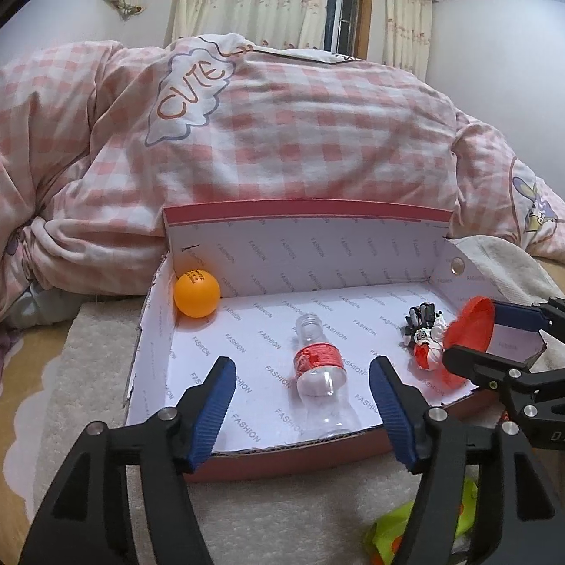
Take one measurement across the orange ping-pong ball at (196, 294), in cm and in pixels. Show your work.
Physical size ≈ 4.0 cm
Opposite edges: (193, 269), (200, 319)
Size in the image = √((200 − 193)² + (319 − 269)²) = 50 px
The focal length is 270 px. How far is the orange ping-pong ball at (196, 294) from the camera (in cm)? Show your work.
Depth = focal length × physical size ÷ size in the image = 270 × 4.0 ÷ 50 = 21.6 cm
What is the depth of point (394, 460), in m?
0.130
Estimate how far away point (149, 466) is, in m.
0.050
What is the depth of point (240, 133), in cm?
19.3
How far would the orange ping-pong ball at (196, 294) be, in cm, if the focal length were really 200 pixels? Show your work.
Depth = focal length × physical size ÷ size in the image = 200 × 4.0 ÷ 50 = 16.0 cm
